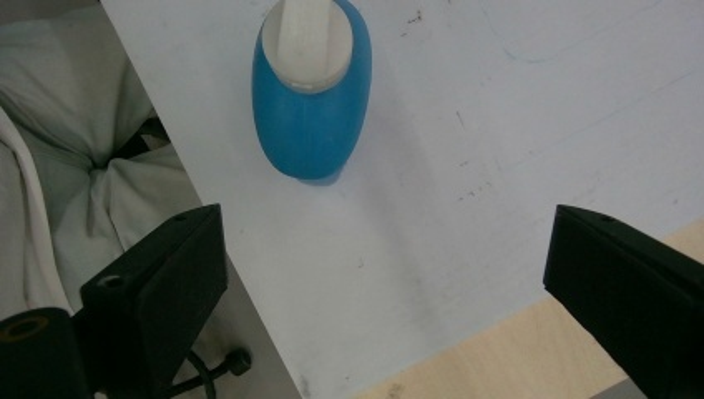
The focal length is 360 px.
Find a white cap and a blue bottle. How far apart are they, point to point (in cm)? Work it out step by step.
White cap: at (306, 30), depth ≈ 12.7 cm
Blue bottle: at (309, 112), depth ≈ 14.9 cm
Difference across the image ≈ 2.3 cm
Depth difference = 14.9 - 12.7 = 2.2 cm
Total distance = sqrt(difference across the image^2 + depth difference^2) = sqrt(2.3^2 + 2.2^2) = 3.2 cm
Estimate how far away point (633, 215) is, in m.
0.329
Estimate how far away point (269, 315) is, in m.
0.320
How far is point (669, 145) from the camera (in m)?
0.327
